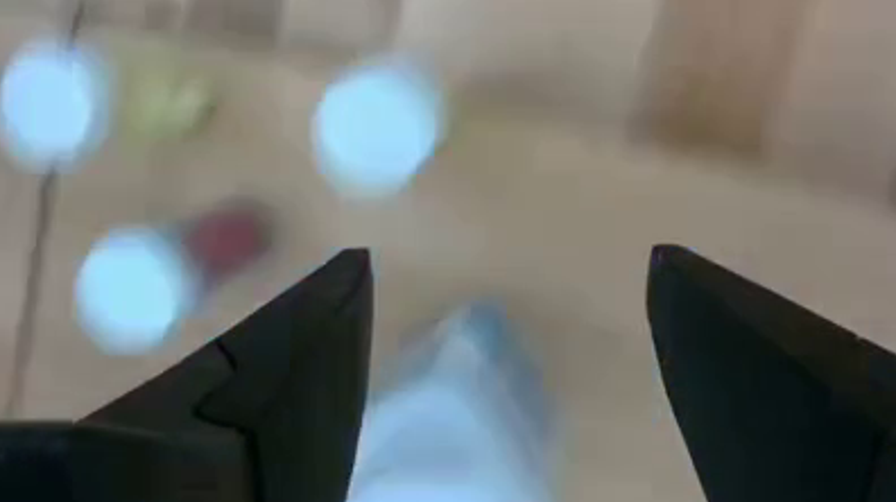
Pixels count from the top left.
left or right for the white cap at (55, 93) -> left
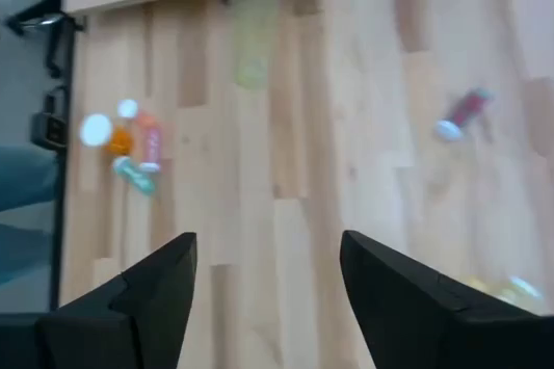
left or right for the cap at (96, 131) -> left
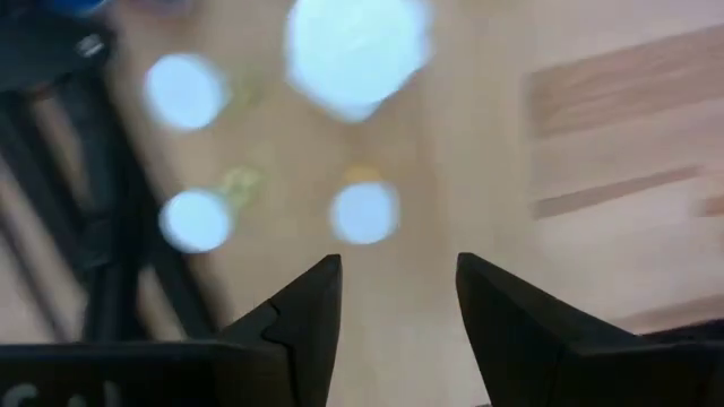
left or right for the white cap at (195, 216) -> left
